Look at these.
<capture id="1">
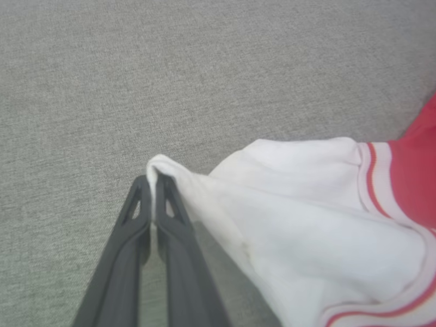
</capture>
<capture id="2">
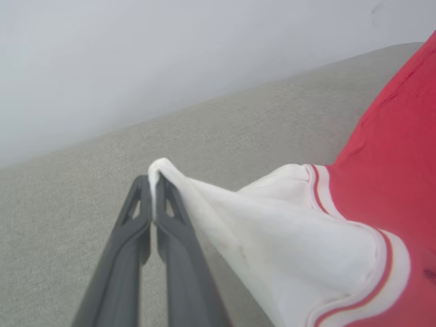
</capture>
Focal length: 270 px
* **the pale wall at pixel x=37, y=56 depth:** 43 centimetres
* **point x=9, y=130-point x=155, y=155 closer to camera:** Point x=155, y=155
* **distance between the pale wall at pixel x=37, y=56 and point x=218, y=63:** 38 centimetres
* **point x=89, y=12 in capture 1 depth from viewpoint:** 22 centimetres
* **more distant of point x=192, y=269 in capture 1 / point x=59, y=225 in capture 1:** Point x=59, y=225 in capture 1
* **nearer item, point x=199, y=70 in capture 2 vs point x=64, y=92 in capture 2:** Point x=64, y=92 in capture 2
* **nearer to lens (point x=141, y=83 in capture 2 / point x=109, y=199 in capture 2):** Point x=109, y=199 in capture 2
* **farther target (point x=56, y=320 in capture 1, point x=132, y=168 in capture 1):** Point x=132, y=168 in capture 1
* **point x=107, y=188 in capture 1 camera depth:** 14 centimetres
